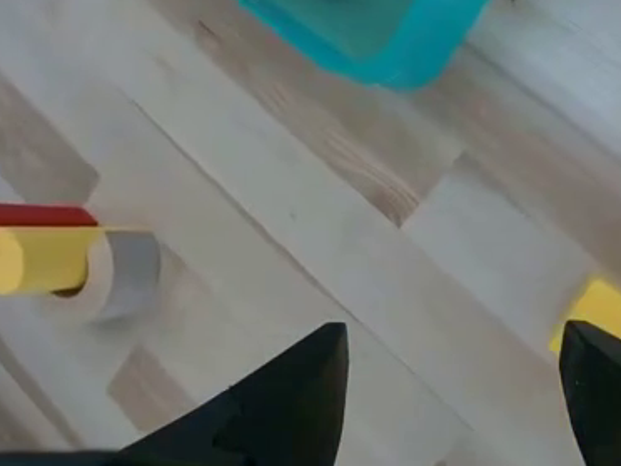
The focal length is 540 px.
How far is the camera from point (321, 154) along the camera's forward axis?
9.86 inches

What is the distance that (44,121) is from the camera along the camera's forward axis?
332 mm

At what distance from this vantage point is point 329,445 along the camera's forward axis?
89 millimetres

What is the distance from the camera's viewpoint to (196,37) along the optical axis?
0.282m

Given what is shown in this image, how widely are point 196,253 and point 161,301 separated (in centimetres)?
3.4

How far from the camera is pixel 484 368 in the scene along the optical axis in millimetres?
215

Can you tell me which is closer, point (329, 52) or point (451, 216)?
point (451, 216)

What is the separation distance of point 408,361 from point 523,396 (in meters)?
0.051

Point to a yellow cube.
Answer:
(611, 318)

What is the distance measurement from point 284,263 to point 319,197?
0.117 ft

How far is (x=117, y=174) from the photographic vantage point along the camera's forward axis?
1.010 feet

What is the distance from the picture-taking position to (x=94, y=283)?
27.3 centimetres

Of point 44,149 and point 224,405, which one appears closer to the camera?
point 224,405

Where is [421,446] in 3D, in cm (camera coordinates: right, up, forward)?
(4.9, -9.4, 22.9)

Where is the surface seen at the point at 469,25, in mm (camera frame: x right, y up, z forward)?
(66, 85, 216)

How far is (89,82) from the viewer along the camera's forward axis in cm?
31.6

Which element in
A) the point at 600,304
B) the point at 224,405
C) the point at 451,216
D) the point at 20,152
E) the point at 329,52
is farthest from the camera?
the point at 20,152

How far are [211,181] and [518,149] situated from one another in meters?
0.149
